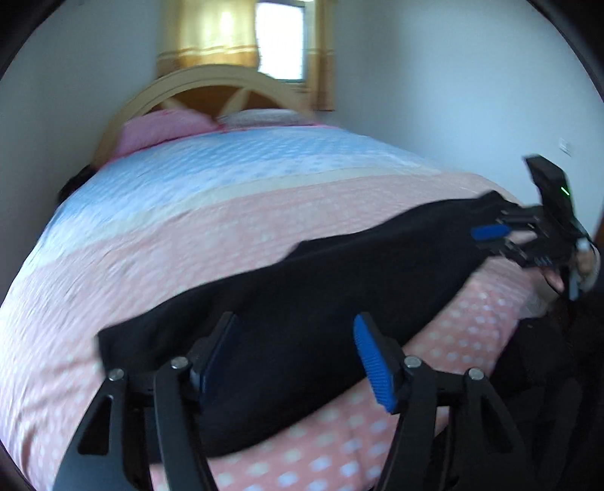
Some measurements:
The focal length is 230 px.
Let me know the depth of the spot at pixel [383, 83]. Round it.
About 1.65 meters from the camera.
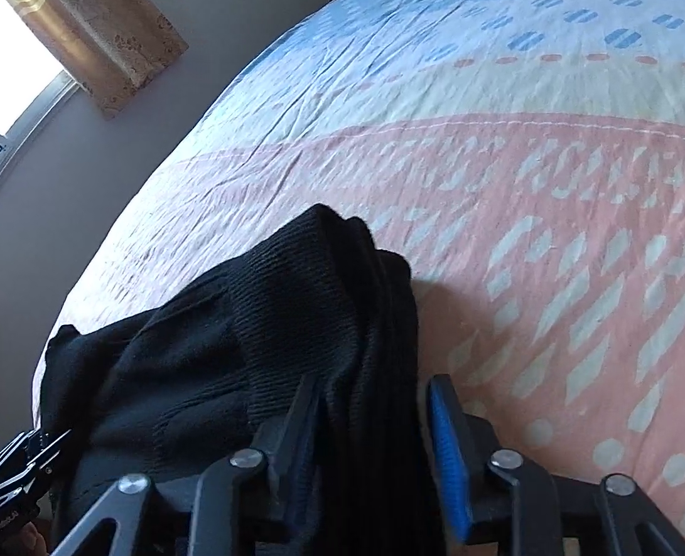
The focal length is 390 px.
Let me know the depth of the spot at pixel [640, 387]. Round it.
About 0.09 meters from the camera.
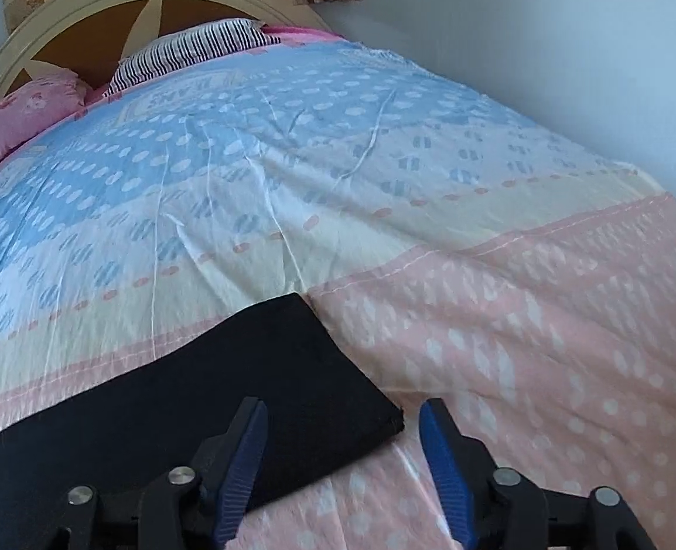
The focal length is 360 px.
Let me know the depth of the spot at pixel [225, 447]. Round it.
About 0.08 meters from the camera.
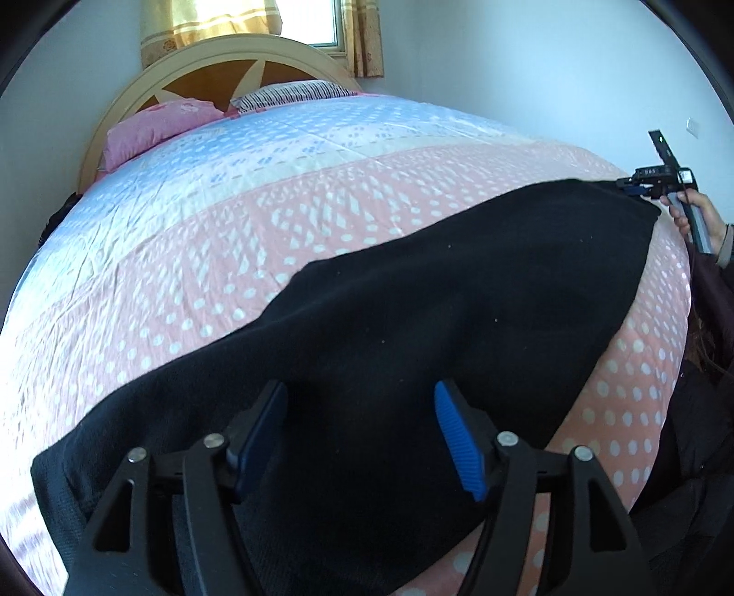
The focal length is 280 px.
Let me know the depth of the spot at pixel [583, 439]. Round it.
About 0.10 meters from the camera.
